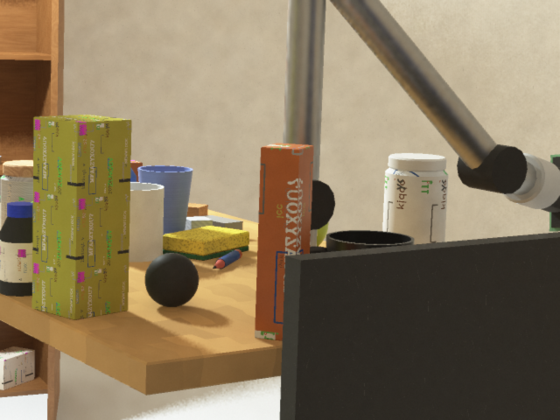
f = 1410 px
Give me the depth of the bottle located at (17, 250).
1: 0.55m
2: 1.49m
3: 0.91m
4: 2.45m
2: 1.49m
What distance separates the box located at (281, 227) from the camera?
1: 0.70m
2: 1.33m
2: 1.33m
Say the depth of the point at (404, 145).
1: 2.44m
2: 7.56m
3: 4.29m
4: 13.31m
3: 4.29m
